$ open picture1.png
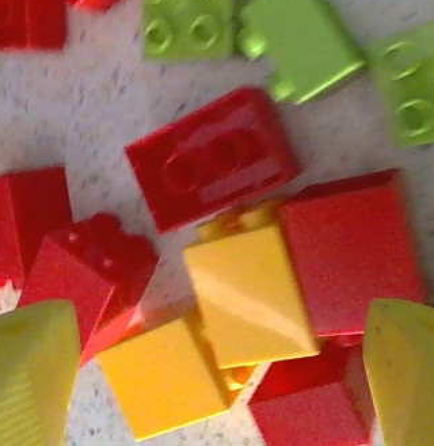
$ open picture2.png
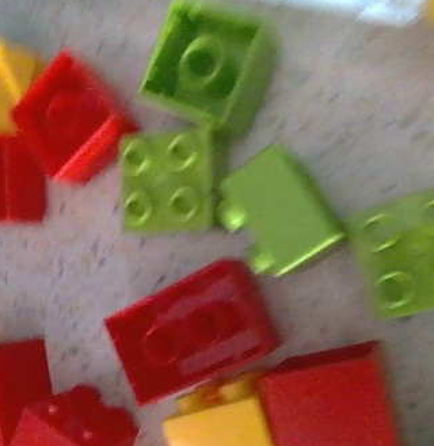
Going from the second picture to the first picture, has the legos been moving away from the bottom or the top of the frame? The bottom.
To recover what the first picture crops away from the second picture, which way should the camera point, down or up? Up.
